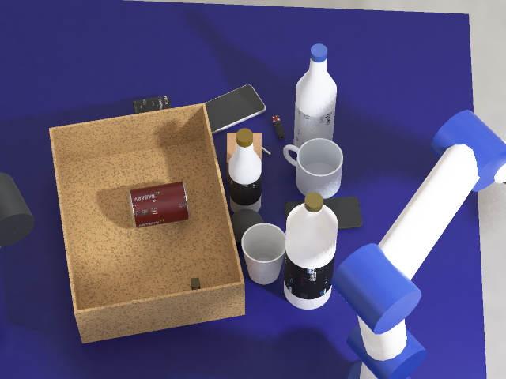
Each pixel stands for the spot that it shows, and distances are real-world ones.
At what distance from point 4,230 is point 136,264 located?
38.4 cm

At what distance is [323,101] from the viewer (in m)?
2.346

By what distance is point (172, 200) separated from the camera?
2370 millimetres

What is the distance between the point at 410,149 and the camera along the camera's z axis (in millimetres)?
2519

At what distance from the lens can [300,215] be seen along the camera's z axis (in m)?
2.118

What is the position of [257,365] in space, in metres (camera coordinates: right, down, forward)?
(0.008, 0.315, 2.271)

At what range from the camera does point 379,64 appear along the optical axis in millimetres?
2634

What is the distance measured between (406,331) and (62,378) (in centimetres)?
62.9

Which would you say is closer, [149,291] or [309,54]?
[149,291]

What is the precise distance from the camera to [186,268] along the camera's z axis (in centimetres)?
237.4

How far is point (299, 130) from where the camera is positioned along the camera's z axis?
2442 mm

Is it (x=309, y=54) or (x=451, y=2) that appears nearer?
(x=309, y=54)

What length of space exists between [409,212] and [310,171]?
0.598 metres

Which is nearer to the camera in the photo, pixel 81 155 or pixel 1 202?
pixel 1 202

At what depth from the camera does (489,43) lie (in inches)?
141.81

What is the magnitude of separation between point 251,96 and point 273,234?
37.8 cm

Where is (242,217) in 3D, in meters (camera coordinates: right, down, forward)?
(-0.020, 0.052, 2.359)
